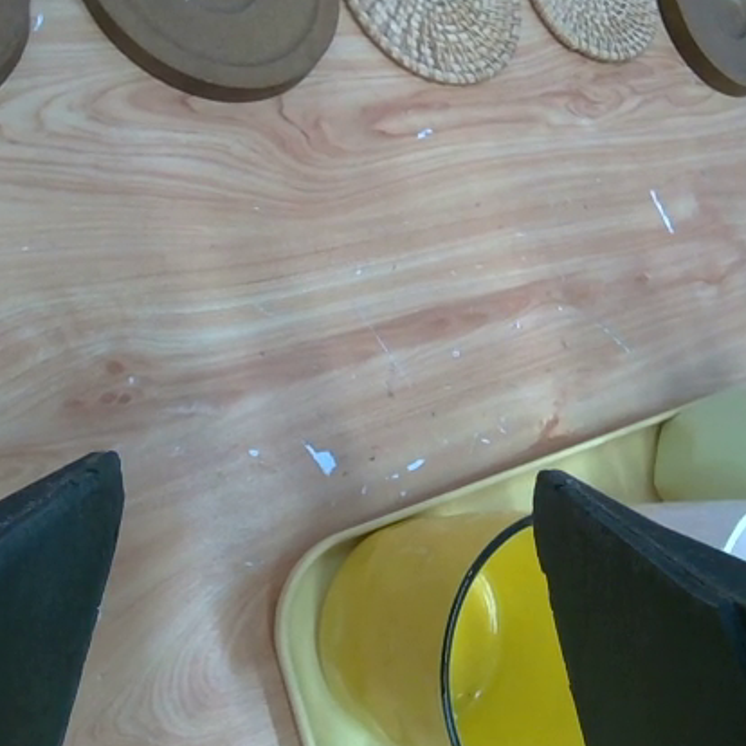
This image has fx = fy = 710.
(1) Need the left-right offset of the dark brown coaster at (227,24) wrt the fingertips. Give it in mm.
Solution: 44 mm left.
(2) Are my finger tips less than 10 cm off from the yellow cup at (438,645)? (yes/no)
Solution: Yes.
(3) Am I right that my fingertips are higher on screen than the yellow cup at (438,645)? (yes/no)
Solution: Yes.
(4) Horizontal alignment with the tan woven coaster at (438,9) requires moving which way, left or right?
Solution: Right.
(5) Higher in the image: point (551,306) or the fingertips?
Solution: Point (551,306).
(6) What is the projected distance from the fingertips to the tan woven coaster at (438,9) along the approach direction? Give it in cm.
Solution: 27 cm.
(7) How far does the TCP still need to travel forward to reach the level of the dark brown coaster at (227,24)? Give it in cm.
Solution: 21 cm.
